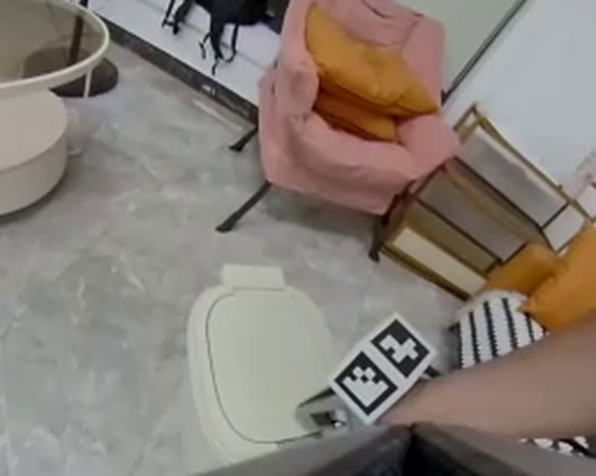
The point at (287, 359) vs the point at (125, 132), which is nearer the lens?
Of the point at (287, 359) and the point at (125, 132), the one in front from the camera's view is the point at (287, 359).
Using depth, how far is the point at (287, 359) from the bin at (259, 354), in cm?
The estimated distance from the bin at (259, 354) to the point at (287, 359) is 4.2 cm.
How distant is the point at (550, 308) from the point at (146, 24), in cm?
Taking depth into account, the point at (146, 24) and the point at (550, 308) are 220.0 cm apart.
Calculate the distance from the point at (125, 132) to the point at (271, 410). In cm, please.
The vector from the point at (125, 132) to the point at (271, 410) has a length of 128.5 cm.
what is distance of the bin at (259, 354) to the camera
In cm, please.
By my estimate, the bin at (259, 354) is 49.8 cm from the camera.
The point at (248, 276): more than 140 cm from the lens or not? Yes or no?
No
